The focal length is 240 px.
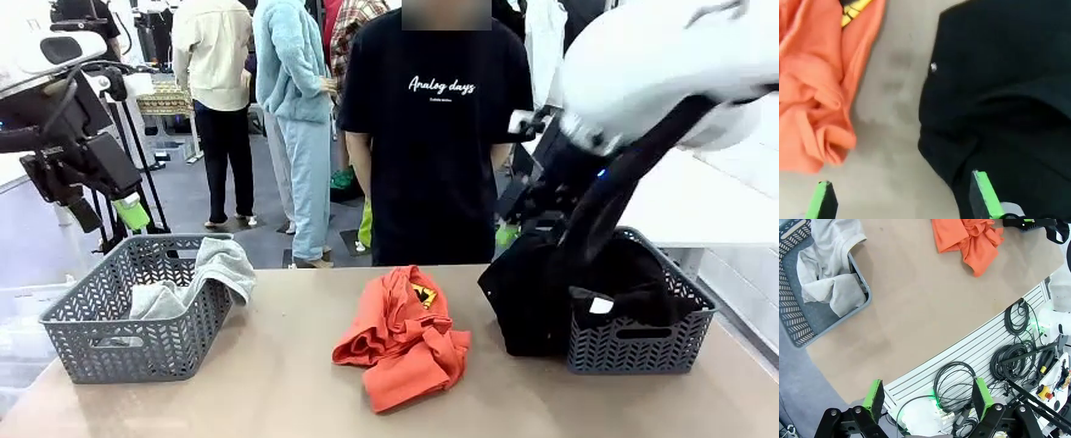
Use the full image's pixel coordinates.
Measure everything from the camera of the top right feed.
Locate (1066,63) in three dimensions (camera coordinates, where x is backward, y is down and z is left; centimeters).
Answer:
(-16.2, -3.6, -11.0)

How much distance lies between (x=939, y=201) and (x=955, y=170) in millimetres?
120

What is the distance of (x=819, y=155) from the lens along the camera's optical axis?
24.7 cm

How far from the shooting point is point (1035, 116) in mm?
164

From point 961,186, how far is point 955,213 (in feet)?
0.41

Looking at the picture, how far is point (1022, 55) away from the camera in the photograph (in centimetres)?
17.7

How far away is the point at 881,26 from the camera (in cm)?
29.4

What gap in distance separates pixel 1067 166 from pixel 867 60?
0.826 feet

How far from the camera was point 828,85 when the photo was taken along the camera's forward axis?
0.23 m

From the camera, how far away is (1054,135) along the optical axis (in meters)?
0.15

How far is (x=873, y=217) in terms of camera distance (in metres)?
0.31

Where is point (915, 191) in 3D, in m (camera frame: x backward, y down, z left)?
(-0.312, 0.110, 0.012)

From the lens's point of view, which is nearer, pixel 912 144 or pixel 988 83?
pixel 988 83

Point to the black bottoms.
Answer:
[1026, 102]

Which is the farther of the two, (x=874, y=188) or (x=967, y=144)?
(x=874, y=188)

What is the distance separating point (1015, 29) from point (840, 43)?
0.19 m

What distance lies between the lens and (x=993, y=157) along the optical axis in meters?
0.20

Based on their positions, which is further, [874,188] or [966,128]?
[874,188]
